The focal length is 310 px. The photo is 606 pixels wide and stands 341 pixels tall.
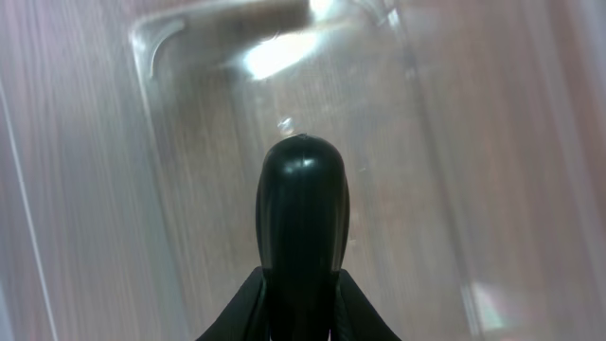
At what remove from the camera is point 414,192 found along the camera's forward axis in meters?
0.18

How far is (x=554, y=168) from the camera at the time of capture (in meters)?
0.18

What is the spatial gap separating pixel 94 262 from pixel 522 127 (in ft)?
0.87

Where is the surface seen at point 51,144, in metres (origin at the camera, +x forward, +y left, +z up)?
(0.175, 0.143, 0.014)

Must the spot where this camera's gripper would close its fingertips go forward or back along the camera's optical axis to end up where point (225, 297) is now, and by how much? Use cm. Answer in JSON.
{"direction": "forward", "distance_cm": 8.1}

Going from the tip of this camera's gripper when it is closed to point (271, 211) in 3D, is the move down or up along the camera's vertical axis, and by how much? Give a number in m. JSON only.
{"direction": "up", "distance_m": 0.025}

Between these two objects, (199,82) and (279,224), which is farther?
(199,82)

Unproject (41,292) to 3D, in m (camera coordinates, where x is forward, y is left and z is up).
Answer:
(0.173, 0.147, -0.070)

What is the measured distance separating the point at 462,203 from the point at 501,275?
4.9cm

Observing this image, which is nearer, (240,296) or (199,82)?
(240,296)

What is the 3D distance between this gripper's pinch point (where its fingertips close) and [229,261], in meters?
0.09

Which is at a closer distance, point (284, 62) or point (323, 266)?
point (323, 266)

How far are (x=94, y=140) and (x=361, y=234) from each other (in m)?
0.16

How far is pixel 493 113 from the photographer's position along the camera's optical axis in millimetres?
185

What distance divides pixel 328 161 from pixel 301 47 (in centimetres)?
13.2

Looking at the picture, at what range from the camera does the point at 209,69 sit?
0.18 m

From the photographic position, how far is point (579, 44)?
0.616ft

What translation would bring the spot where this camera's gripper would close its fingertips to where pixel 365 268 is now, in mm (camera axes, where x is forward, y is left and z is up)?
(84, -38, -23)

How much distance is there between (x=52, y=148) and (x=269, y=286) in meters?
0.17

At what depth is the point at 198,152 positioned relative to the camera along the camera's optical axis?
0.583ft

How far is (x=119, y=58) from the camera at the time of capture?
0.583ft

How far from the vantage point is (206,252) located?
0.18 metres

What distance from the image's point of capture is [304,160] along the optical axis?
68 mm

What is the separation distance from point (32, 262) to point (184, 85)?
0.13 metres

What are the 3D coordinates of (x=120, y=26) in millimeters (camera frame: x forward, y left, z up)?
(178, 105, 84)
